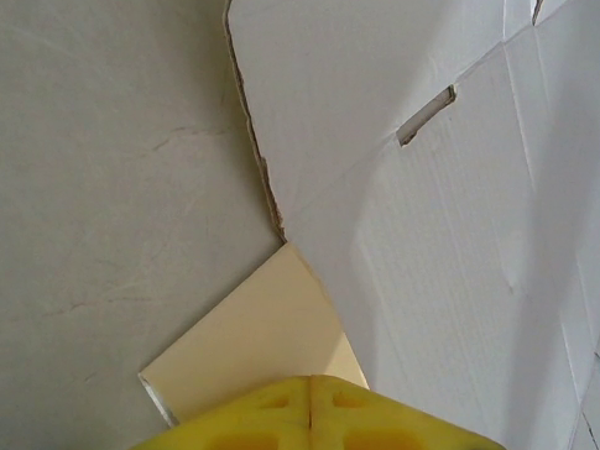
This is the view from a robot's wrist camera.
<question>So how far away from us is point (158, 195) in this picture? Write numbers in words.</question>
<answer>Seventy-nine millimetres</answer>
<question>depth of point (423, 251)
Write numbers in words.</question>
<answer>One hundred fifty millimetres</answer>
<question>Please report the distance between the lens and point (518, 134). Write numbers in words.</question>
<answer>Two hundred ten millimetres</answer>
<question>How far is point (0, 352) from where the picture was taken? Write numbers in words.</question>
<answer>Sixty-two millimetres</answer>
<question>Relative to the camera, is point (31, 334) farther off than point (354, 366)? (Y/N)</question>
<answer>N</answer>
